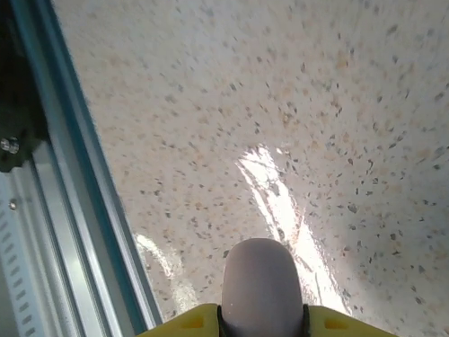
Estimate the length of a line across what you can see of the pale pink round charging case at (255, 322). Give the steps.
True size ≈ 1.7 cm
Edges: (224, 322), (302, 322)
Size in pixels = 302 − 224 = 78 px
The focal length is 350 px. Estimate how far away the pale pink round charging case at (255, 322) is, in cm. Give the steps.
Distance = focal length × true size ÷ size in pixels = 350 × 1.7 ÷ 78 = 7.6 cm
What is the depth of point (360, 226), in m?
0.15
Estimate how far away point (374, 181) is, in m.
0.15
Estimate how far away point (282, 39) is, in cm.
17.3
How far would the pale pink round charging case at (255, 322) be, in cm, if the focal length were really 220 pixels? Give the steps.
Distance = focal length × true size ÷ size in pixels = 220 × 1.7 ÷ 78 = 4.8 cm
